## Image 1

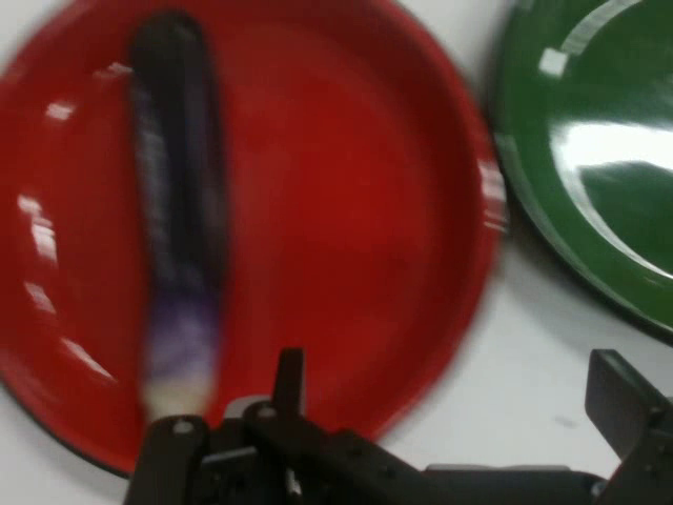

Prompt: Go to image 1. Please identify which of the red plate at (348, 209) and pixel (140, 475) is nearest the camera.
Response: Pixel (140, 475)

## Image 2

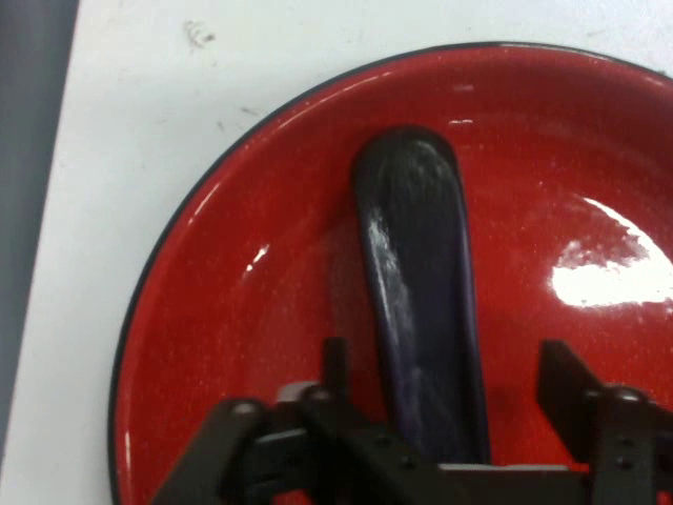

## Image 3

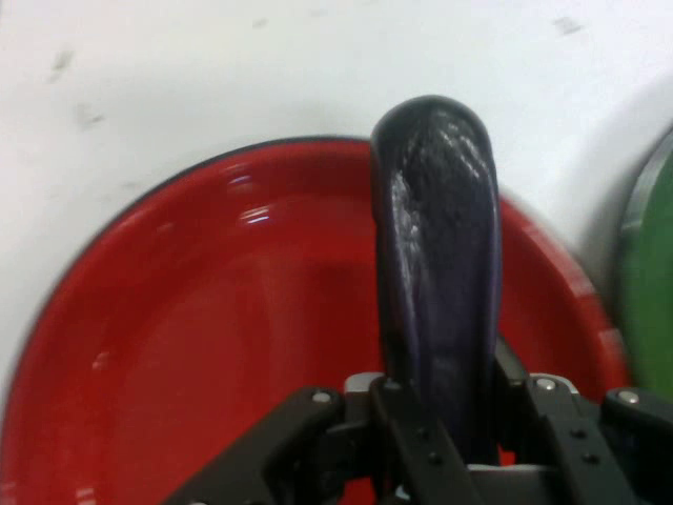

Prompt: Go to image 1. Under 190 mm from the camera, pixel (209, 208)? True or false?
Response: False

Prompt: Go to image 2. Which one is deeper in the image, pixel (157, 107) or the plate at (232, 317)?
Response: Pixel (157, 107)

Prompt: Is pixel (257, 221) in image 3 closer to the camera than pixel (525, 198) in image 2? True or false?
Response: False

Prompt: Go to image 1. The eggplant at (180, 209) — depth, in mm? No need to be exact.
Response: ~276 mm

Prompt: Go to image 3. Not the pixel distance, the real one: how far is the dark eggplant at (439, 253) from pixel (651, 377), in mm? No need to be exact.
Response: ~143 mm

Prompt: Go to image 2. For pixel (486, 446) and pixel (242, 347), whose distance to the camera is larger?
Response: Pixel (242, 347)

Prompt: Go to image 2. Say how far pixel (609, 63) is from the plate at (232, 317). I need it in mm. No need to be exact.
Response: ~162 mm

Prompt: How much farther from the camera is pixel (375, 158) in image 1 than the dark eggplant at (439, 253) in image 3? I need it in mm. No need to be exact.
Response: 153 mm

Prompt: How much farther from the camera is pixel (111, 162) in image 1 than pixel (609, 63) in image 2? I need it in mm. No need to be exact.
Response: 95 mm

